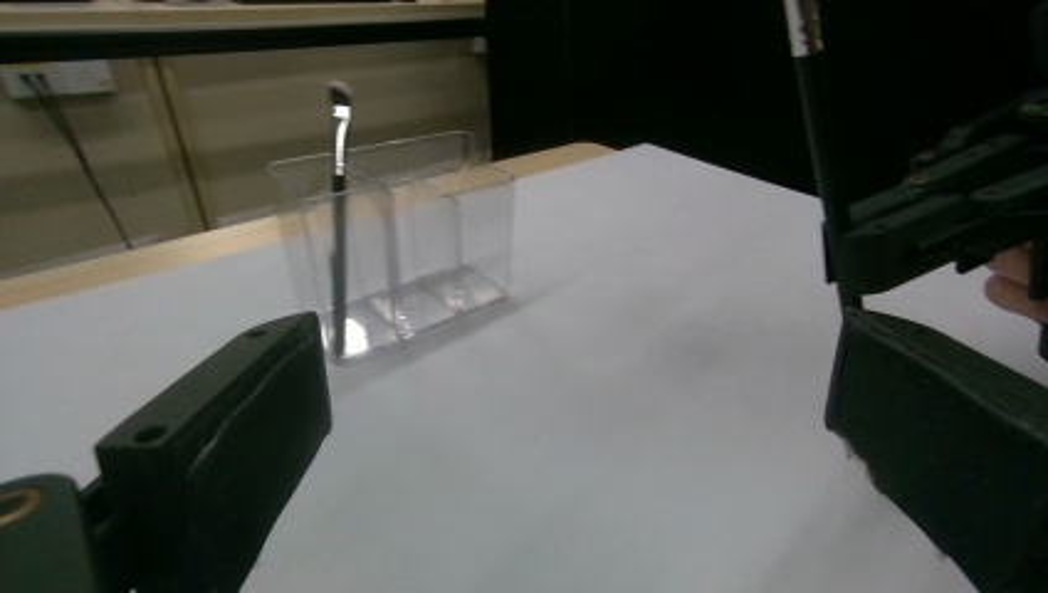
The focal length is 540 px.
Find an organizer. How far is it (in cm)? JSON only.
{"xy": [423, 211], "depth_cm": 28.9}
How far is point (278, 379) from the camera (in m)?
0.074
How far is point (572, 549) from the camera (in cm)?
21.5
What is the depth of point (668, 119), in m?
1.259
